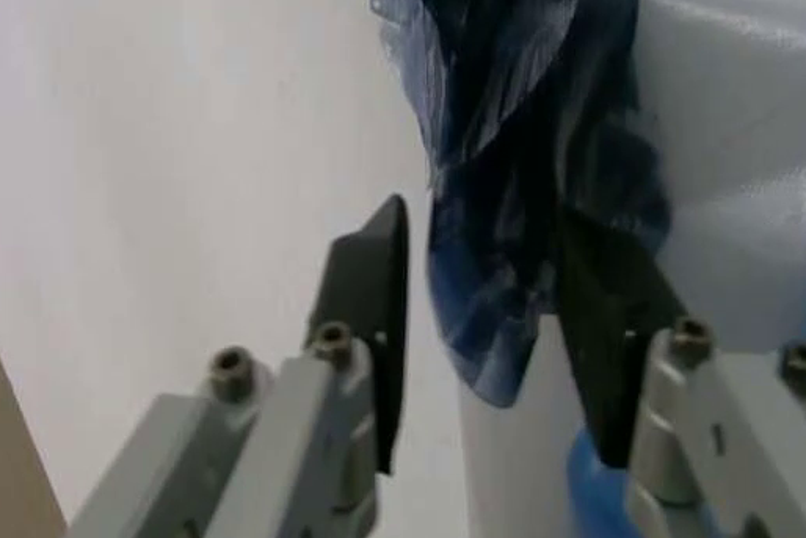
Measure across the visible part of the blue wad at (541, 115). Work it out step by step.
True size: about 5.1 cm
Endpoints: (420, 128), (637, 105)
Apparent size = sqrt((637 - 420)^2 + (128 - 105)^2) = 218 px
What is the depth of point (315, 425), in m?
0.07
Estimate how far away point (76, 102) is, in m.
0.32
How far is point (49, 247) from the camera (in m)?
0.42
